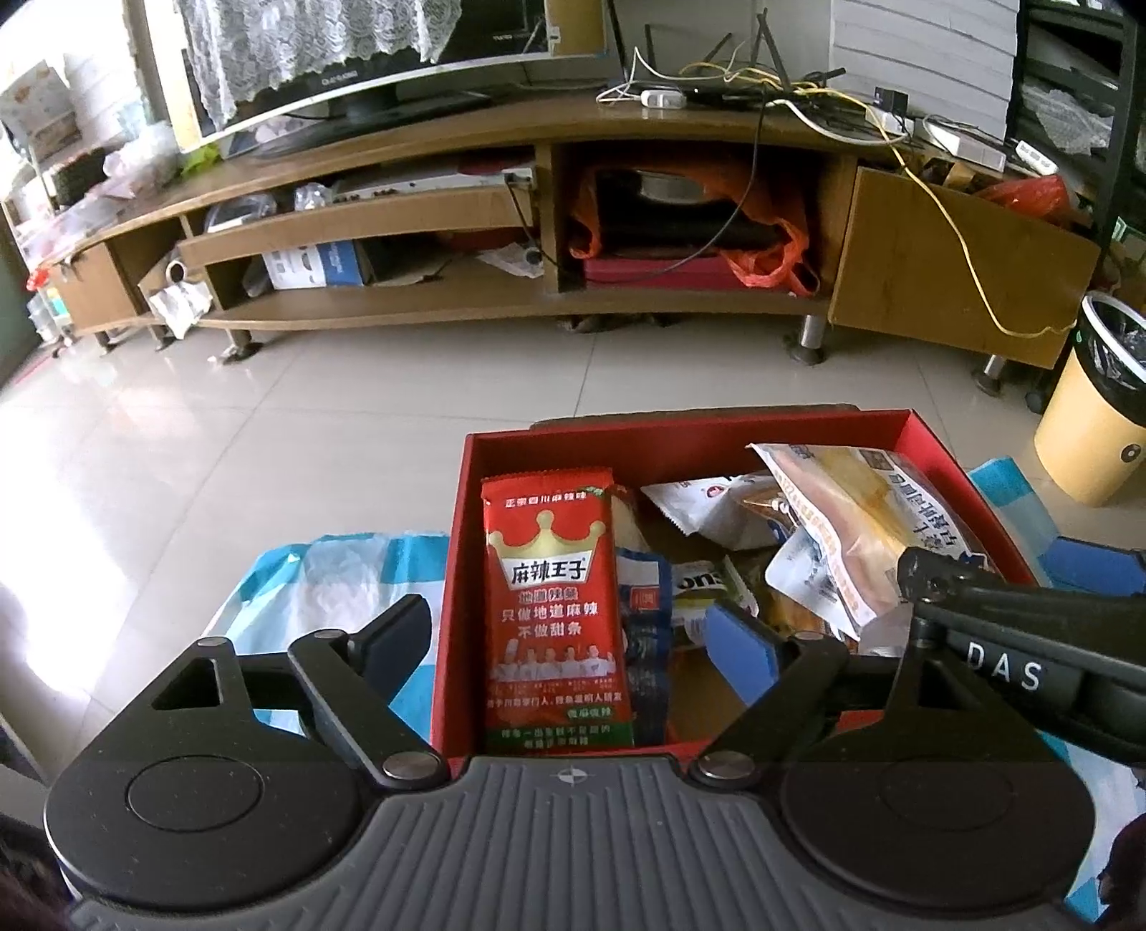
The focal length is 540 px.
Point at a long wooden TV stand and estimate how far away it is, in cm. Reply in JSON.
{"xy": [885, 253], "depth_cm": 56.7}
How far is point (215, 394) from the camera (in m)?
0.90
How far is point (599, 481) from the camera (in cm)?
24.4
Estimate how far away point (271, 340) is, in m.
0.99
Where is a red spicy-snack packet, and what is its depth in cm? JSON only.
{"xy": [555, 648], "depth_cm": 20.8}
